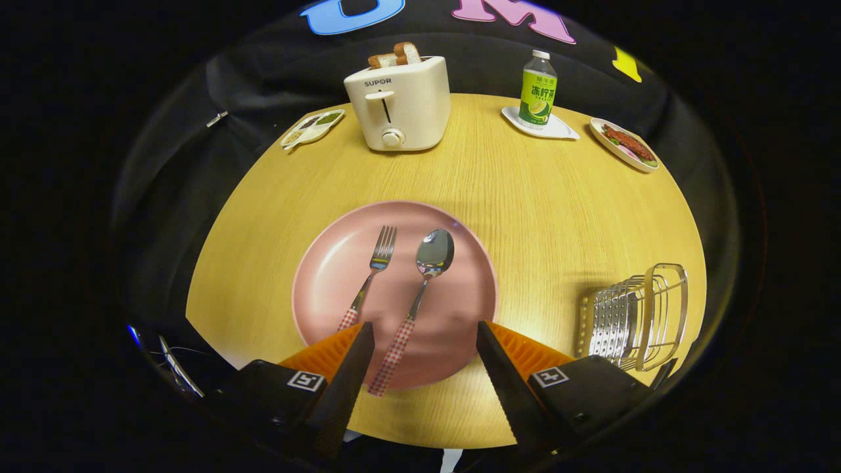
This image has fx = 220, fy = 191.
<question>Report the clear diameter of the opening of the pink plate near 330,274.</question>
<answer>approx. 0.194 m</answer>
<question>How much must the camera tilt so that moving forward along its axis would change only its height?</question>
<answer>approx. 29°</answer>
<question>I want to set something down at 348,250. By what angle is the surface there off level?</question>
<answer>approx. 5°</answer>
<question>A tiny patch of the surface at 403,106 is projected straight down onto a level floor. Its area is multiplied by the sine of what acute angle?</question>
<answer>approx. 4°</answer>
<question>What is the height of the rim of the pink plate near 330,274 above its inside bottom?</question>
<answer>approx. 0.016 m</answer>
